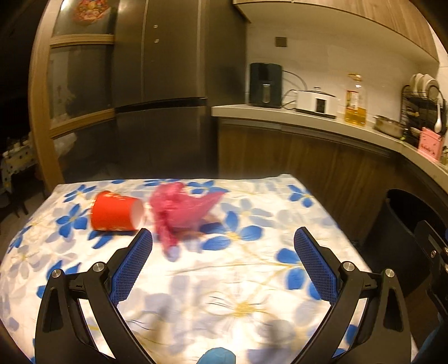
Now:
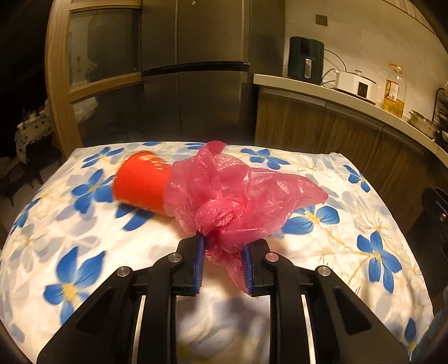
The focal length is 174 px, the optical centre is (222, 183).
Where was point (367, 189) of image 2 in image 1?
[309, 205]
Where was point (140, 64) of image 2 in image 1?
[113, 100]
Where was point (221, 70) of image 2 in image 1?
[181, 107]
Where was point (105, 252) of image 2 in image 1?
[80, 263]
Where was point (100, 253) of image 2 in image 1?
[77, 264]
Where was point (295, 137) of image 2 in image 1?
[255, 162]
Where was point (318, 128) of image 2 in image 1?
[276, 151]
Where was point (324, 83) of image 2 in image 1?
[285, 104]
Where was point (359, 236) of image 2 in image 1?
[283, 249]
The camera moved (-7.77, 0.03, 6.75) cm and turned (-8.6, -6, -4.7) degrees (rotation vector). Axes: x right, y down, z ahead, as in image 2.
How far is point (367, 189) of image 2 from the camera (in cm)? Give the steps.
In image 1: (309, 205)
Lens distortion: too large to triangulate
Depth: about 27.4 cm
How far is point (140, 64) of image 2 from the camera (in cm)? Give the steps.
In image 1: (113, 100)
Lens distortion: too large to triangulate
Depth: about 84.0 cm
